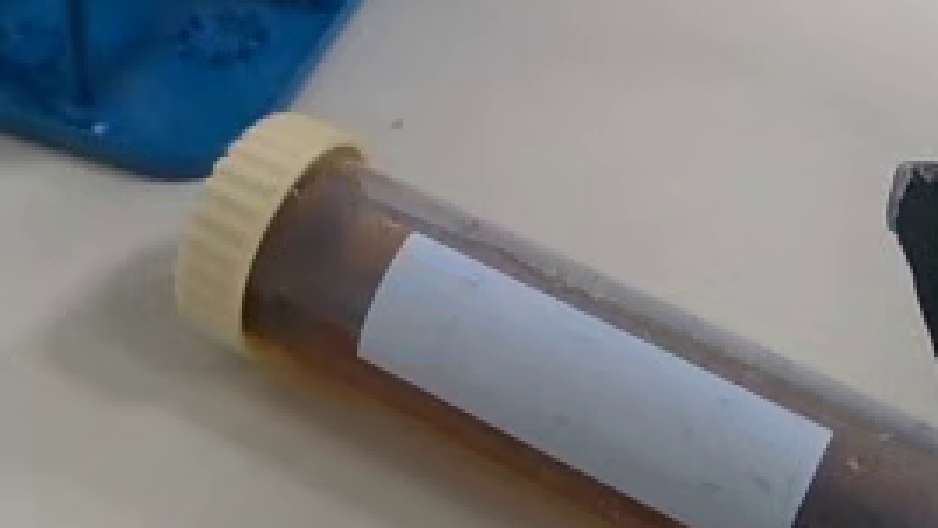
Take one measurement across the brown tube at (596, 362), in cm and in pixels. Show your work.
Physical size ≈ 2.6 cm
Endpoints: (537, 481), (629, 296)
Size in the image = √((629 − 537)² + (481 − 296)²) = 207 px
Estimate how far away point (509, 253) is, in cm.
18.0
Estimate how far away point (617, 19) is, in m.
0.261
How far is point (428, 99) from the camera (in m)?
0.245
